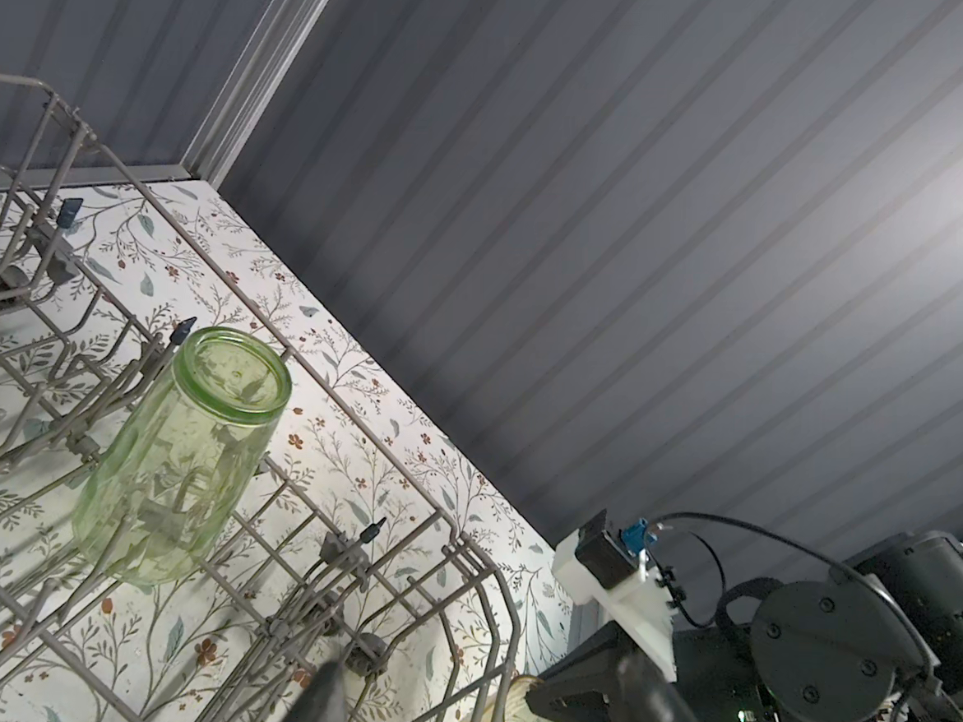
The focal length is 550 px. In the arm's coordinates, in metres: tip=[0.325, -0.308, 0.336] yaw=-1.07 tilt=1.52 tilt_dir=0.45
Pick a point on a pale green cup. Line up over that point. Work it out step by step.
Pale green cup: at (180, 469)
Going straight down, the gripper lands: below the picture
Error right in the picture ~ -0.059 m
Error up in the picture ~ 0.169 m
Picture right, in the arm's axes = (cos(yaw), sin(yaw)) = (cos(-1.07), sin(-1.07)) = (0.480, -0.877)
Picture up, in the arm's axes = (-sin(yaw), cos(yaw)) = (0.877, 0.480)
Move = error right * picture right + error up * picture up = -0.059 * (0.480, -0.877) + 0.169 * (0.877, 0.480) = (0.120, 0.133) m
Target = tip + move = (0.325, -0.308) + (0.120, 0.133) = (0.445, -0.175) m
Length of the move = sqrt(0.120**2 + 0.133**2) = 0.179 m
Lined up already (within 0.02 m)? 0.179 >= 0.02, so no
